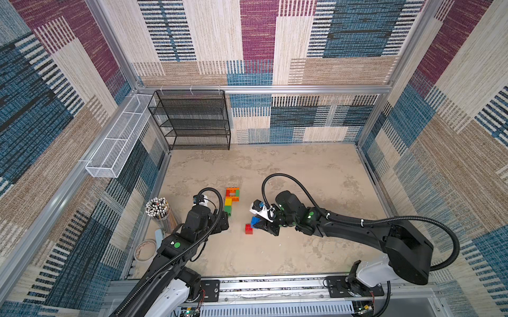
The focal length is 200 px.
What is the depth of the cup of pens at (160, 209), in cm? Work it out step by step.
Edges: (150, 199), (169, 219)
Real size ≈ 10.6 cm
Size in pixels = √((169 − 150)² + (219 − 199)²) = 28 px
Depth = focal length × real size / size in pixels = 200 × 10.6 / 28 = 75.7 cm
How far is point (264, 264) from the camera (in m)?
0.810
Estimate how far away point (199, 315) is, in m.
0.710
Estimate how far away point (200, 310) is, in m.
0.718
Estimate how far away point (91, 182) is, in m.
0.698
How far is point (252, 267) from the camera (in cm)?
80.6
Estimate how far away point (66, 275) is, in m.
0.597
